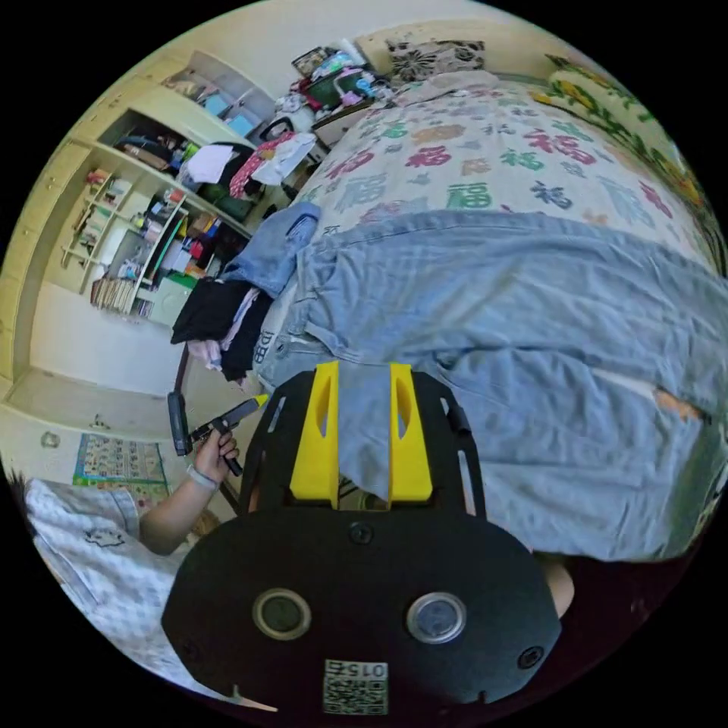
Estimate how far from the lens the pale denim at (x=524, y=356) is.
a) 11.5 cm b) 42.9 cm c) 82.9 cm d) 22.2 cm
d

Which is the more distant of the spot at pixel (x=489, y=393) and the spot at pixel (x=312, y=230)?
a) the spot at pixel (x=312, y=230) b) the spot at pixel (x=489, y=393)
a

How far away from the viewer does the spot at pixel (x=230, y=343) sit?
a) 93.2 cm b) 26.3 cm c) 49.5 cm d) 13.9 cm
c

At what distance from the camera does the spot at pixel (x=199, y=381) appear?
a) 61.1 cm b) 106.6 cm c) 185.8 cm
c

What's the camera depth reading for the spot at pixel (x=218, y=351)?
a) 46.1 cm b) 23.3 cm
a

